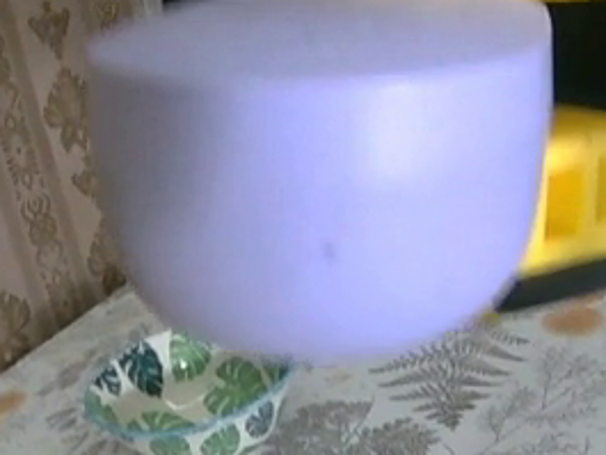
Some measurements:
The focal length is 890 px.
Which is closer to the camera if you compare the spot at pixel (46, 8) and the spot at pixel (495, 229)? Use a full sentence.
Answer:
In the comparison between the spot at pixel (46, 8) and the spot at pixel (495, 229), the closer to the camera is the spot at pixel (495, 229).
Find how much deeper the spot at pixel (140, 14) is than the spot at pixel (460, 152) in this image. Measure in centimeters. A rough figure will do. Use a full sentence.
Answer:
The spot at pixel (140, 14) is more remote from the camera than the spot at pixel (460, 152) by 77 cm.
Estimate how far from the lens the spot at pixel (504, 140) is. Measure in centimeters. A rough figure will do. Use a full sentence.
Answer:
Seen from the camera, the spot at pixel (504, 140) lies at a depth of 7 cm.
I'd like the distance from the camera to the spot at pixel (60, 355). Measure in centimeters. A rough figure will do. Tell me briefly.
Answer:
The depth of the spot at pixel (60, 355) is 69 cm.
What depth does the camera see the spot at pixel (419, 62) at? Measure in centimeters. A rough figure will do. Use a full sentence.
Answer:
From the lens, the spot at pixel (419, 62) is about 7 cm away.
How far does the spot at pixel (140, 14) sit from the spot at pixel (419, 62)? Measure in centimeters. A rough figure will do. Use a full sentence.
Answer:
The direct distance between the spot at pixel (419, 62) and the spot at pixel (140, 14) works out to 81 cm.
